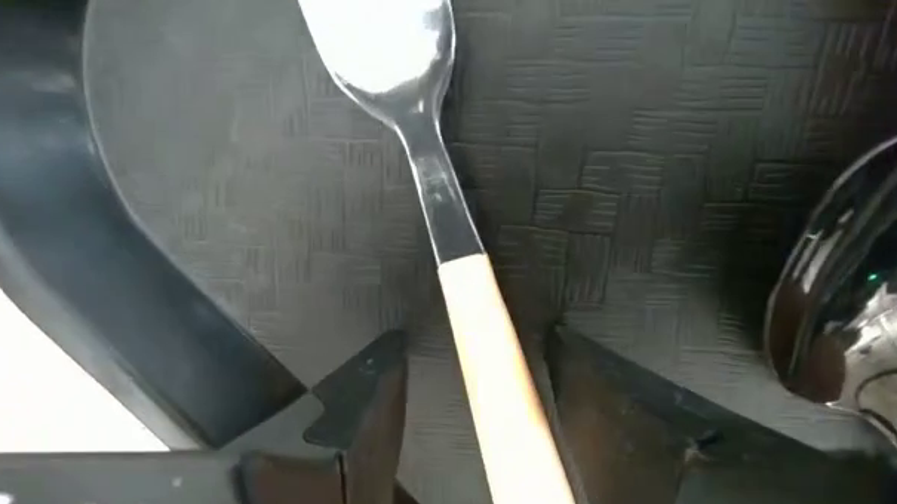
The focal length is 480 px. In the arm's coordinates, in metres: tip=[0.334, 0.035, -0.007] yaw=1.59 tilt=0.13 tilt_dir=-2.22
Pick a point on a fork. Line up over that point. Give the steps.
Fork: pixel (467, 282)
Going straight down, the gripper lands at: (478, 355)
Gap right in the picture ~ -0.002 m
Gap up in the picture ~ 0.020 m
Picture right, in the arm's axes = (cos(yaw), sin(yaw)) = (cos(1.59), sin(1.59)) = (-0.019, 1.000)
Picture up, in the arm's axes = (-sin(yaw), cos(yaw)) = (-1.000, -0.019)
Move = gap right * picture right + gap up * picture up = -0.002 * (-0.019, 1.000) + 0.020 * (-1.000, -0.019) = (-0.020, -0.002) m
Target = tip + move = (0.334, 0.035) + (-0.020, -0.002) = (0.314, 0.033) m
Length of the move = sqrt((-0.020)**2 + (-0.002)**2) = 0.02010 m
Lined up already (within 0.02 m)? 0.02010 >= 0.02, so no
